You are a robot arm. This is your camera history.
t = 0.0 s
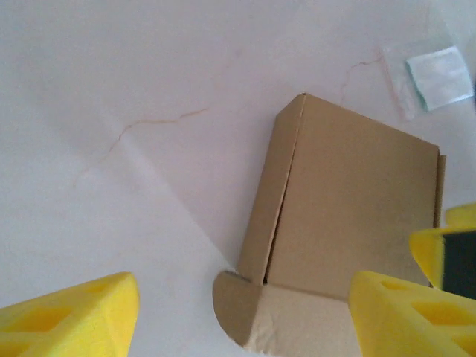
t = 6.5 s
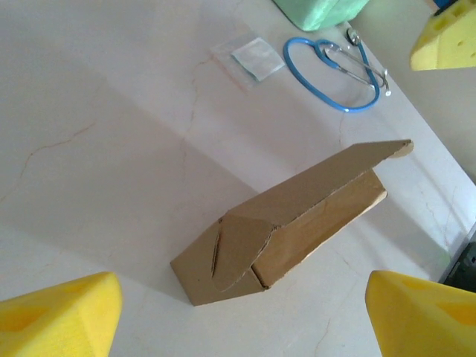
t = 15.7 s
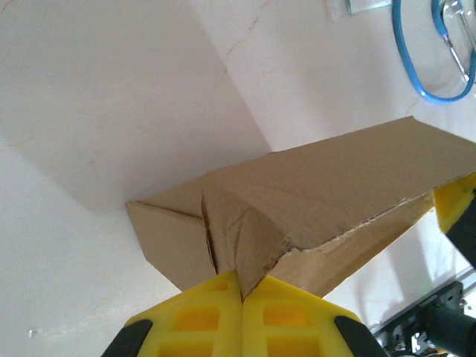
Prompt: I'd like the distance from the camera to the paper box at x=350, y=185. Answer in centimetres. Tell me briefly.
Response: The camera is 9.3 centimetres from the paper box at x=350, y=185.

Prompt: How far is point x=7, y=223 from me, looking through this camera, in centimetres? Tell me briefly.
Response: Roughly 20.1 centimetres.

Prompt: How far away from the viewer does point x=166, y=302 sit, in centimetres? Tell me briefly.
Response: That's 7.1 centimetres.

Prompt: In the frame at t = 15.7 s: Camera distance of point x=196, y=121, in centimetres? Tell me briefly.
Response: I'd say 26.4 centimetres.

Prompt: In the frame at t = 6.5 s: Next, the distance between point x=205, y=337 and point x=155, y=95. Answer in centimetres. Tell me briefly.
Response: 28.9 centimetres

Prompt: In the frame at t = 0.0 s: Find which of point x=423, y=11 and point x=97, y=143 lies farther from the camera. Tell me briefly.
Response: Point x=423, y=11 is the farther one.

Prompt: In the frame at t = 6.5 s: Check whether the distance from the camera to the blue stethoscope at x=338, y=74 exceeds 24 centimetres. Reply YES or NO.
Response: YES

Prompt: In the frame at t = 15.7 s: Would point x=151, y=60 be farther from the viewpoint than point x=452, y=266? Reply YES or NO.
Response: NO

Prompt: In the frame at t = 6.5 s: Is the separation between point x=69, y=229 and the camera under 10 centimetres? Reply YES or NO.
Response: NO

